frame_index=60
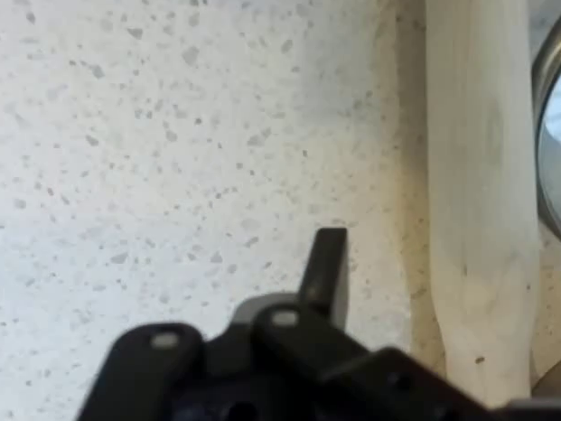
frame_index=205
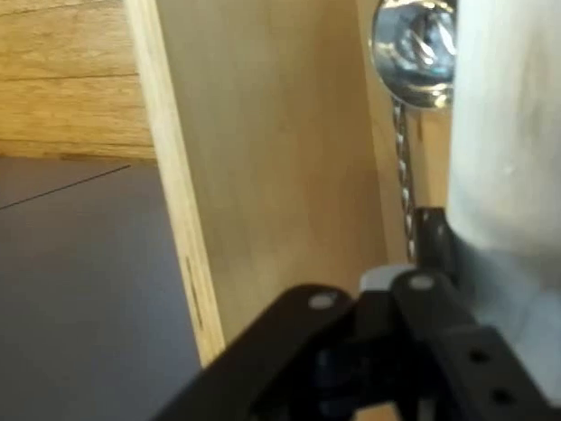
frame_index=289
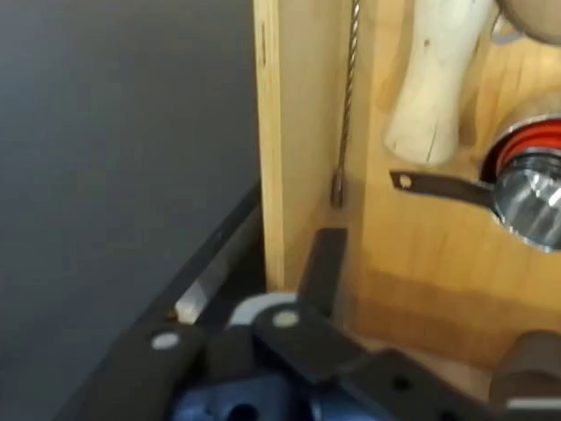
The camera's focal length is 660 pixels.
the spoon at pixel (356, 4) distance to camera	38.3 centimetres
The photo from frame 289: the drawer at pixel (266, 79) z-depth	33.4 centimetres
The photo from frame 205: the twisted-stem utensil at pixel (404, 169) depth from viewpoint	24.2 centimetres
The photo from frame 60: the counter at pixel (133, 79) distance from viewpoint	20.6 centimetres
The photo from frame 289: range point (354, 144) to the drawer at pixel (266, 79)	12.3 centimetres
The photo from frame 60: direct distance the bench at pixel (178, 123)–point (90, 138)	2.6 centimetres
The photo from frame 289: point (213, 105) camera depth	56.7 centimetres
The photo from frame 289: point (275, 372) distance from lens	11.1 centimetres
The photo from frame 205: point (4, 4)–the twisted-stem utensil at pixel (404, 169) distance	151.8 centimetres
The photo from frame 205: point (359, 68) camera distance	23.3 centimetres
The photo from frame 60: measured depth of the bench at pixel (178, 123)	21.4 centimetres
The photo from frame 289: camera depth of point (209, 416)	11.5 centimetres
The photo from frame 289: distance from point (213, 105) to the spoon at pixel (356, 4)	21.1 centimetres
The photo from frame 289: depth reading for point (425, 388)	8.9 centimetres
